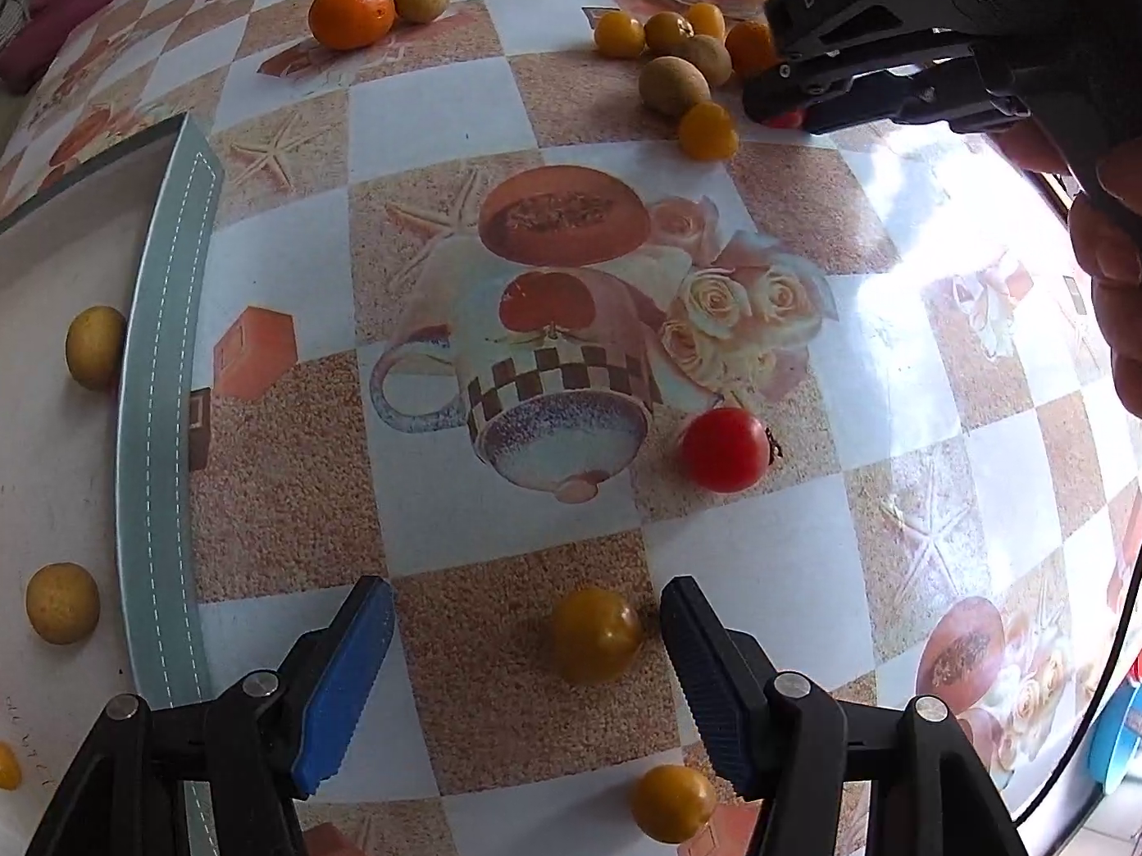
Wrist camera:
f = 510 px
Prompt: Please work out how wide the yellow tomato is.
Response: About 2.2 cm.

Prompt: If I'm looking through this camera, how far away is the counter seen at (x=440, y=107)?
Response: About 15.6 cm.

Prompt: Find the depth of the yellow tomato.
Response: About 10.5 cm.

